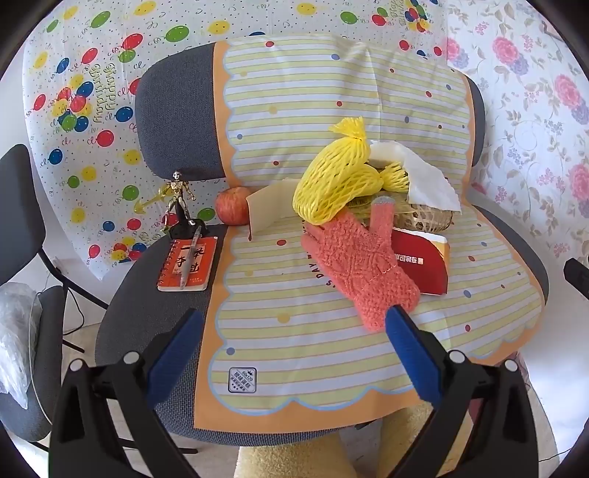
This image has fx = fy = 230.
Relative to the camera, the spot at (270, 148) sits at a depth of 363mm.
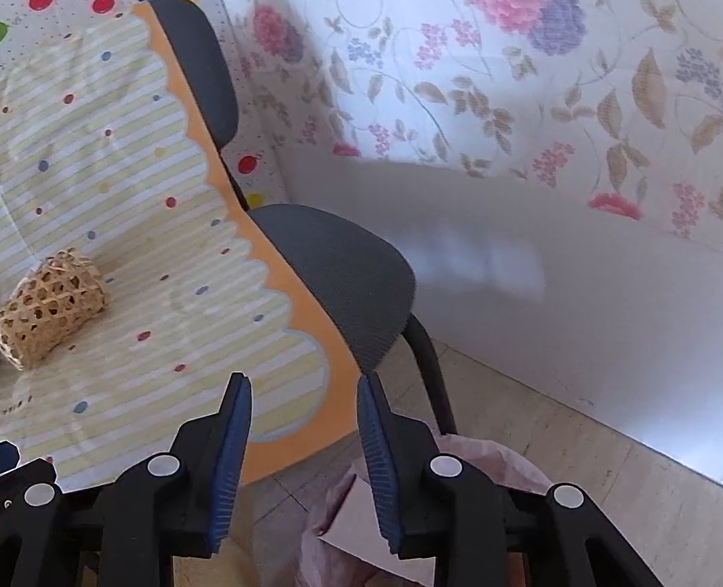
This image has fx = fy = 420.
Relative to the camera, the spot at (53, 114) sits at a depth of 399mm.
